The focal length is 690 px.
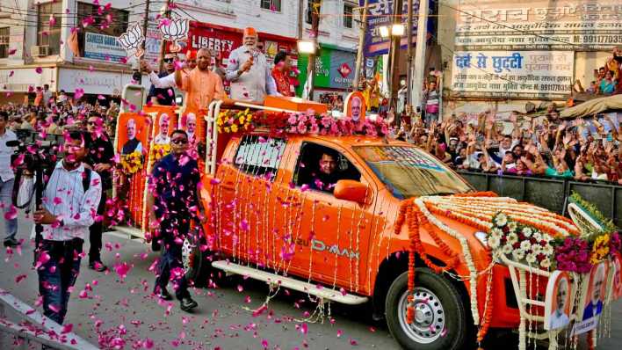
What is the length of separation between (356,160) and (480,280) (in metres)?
1.79

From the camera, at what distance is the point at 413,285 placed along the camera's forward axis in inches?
231

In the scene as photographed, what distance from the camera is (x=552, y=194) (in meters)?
12.1

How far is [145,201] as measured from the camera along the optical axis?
8539mm

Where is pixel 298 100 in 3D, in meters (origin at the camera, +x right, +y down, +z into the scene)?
(-0.15, -0.85, 7.83)

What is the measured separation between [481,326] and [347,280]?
1.44m

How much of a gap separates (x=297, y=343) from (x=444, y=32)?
2091 centimetres

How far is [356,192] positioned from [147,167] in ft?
11.8

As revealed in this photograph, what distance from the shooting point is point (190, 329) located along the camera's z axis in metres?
6.54

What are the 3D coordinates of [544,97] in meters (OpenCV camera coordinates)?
(7.82, -2.61, 23.03)

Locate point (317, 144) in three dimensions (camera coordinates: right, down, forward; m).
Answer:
(0.07, -0.31, 7.07)

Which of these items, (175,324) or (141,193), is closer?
(175,324)

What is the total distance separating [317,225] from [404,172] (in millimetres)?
994

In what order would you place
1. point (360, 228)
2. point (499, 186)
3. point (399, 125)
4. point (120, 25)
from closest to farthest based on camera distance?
point (360, 228)
point (499, 186)
point (399, 125)
point (120, 25)

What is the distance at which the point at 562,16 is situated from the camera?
22453 mm

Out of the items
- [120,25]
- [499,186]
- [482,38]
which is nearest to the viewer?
[499,186]

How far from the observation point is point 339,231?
21.3 feet

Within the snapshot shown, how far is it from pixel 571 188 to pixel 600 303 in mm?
6539

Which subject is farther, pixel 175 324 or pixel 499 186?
pixel 499 186

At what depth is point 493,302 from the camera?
546 cm

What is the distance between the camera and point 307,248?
6754 mm

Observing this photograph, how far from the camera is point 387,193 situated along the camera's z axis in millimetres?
6297
